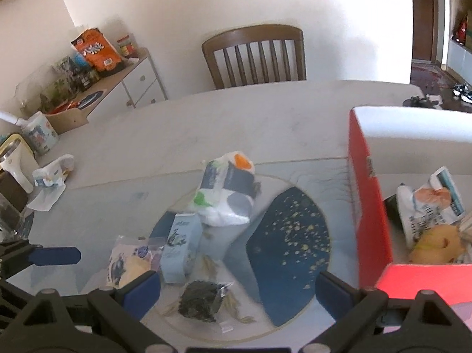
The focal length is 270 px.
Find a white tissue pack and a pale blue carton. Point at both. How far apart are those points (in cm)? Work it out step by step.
White tissue pack: at (225, 191), depth ≈ 33.3 cm
Pale blue carton: at (181, 249), depth ≈ 30.4 cm
Difference in the image plane ≈ 8.5 cm
Depth difference = 33.3 − 30.4 = 2.9 cm
Total distance = √(difference in the image plane² + depth difference²) = √(8.5² + 2.9²) = 9.0 cm
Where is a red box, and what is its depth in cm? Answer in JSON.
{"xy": [370, 218], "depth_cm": 22.1}
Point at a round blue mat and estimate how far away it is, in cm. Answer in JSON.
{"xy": [288, 240], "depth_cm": 31.9}
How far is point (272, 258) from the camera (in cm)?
30.8
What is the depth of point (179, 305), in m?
0.269
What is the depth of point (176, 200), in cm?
40.6
